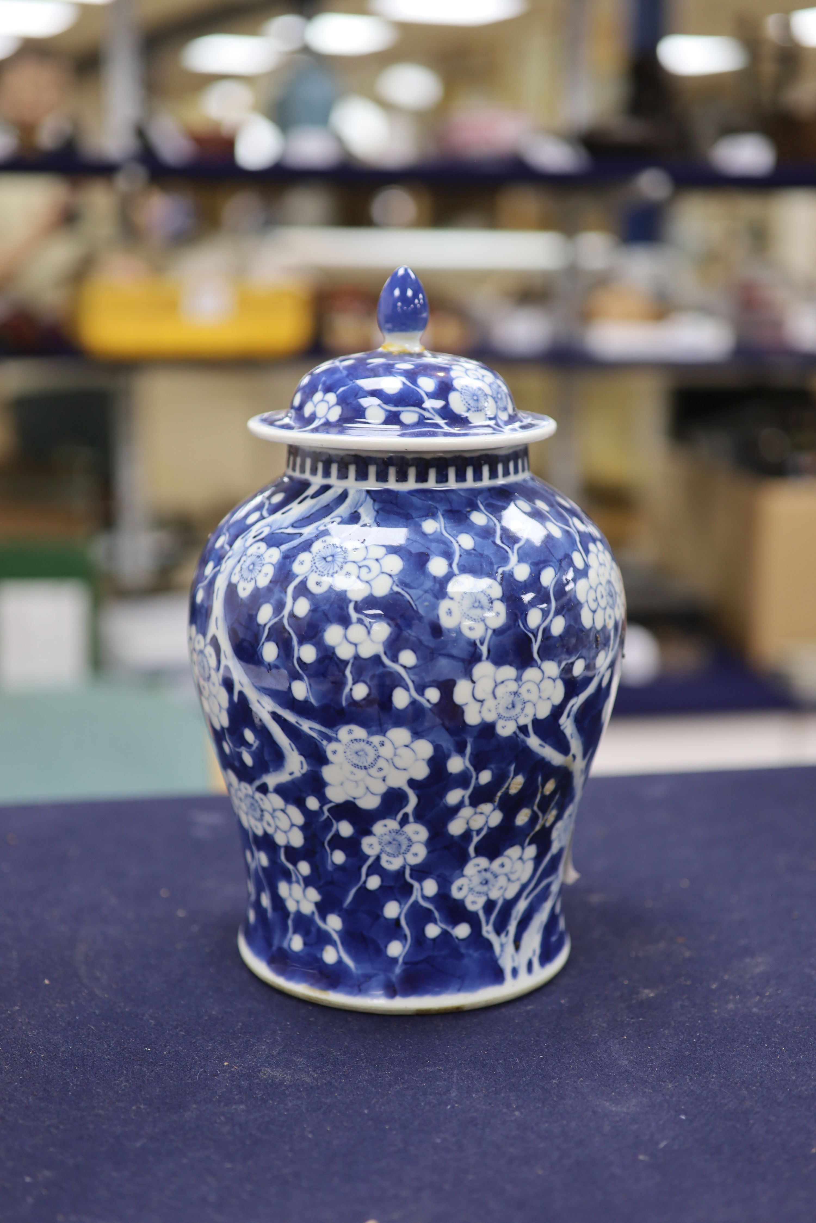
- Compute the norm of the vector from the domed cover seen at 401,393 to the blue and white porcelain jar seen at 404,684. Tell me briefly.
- Roughly 11.9 cm in a straight line.
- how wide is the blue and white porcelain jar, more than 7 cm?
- yes
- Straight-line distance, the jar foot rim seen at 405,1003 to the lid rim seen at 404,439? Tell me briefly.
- Straight line: 23.7 cm.
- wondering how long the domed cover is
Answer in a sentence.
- It's about 12.0 cm long.
